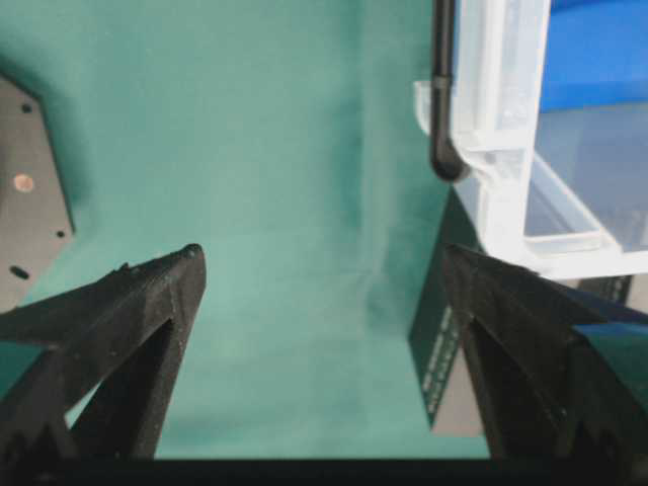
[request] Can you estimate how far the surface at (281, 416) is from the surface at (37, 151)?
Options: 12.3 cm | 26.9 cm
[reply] 26.9 cm
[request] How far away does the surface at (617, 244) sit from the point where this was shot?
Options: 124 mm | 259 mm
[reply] 259 mm
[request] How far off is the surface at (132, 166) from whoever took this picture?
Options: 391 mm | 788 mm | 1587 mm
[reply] 391 mm
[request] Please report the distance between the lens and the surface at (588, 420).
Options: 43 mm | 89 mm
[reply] 89 mm
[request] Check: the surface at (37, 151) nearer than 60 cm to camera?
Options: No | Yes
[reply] Yes
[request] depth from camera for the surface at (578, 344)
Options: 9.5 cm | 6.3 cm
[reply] 9.5 cm
